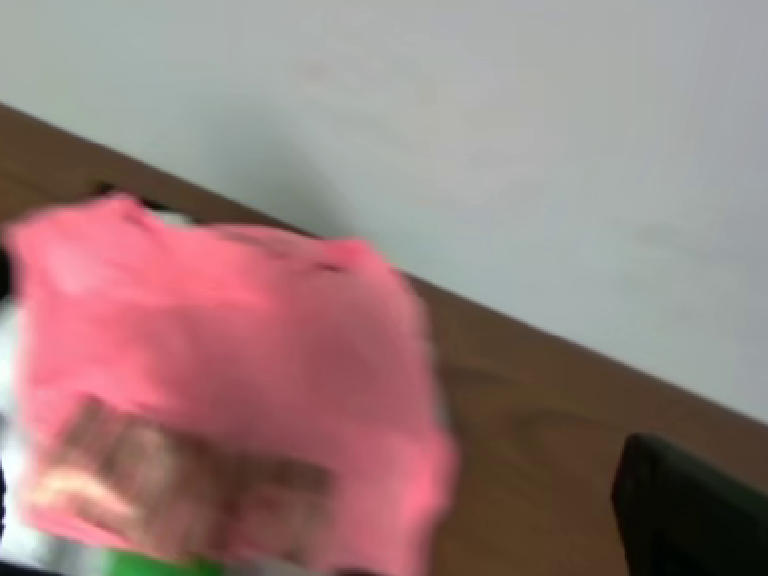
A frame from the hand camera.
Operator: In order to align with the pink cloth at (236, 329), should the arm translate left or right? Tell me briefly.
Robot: The pink cloth? left.
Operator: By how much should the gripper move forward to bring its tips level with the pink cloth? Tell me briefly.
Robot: I'd say 255 mm.
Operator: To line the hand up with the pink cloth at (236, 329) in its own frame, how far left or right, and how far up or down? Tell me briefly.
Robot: Move 36 mm left and 147 mm down.
